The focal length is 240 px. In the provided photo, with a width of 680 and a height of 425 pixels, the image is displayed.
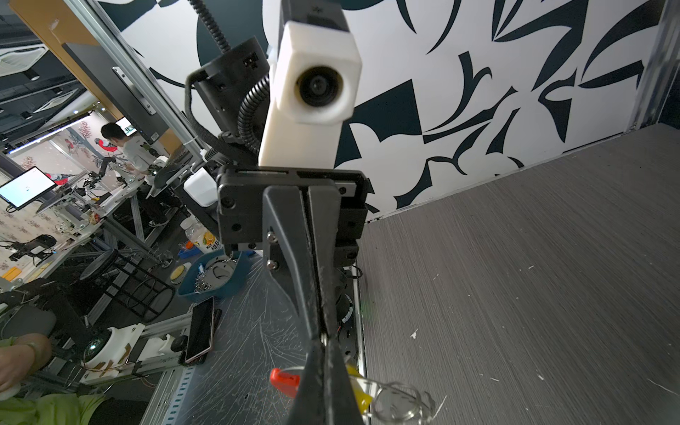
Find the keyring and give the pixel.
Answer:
(286, 380)

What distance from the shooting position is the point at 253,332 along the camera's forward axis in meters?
0.623

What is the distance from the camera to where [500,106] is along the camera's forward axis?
57.2 cm

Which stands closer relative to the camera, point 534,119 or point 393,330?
point 393,330

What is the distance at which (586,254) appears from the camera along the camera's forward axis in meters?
0.417

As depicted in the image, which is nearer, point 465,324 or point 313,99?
point 313,99

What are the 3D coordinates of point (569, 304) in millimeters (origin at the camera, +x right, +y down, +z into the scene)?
(394, 134, 382)

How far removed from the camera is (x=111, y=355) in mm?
716

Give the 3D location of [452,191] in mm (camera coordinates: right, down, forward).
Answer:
(390, -67, 721)

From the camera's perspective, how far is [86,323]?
2.282 ft

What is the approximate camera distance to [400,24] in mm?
481

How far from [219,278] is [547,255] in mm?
850

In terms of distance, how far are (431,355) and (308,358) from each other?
16.95 inches

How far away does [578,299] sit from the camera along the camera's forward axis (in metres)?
0.380

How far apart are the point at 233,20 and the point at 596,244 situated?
0.787m

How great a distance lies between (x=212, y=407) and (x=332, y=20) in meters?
0.693

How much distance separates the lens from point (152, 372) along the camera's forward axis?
68.2cm

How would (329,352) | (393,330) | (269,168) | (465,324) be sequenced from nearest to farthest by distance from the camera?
(329,352) → (269,168) → (465,324) → (393,330)
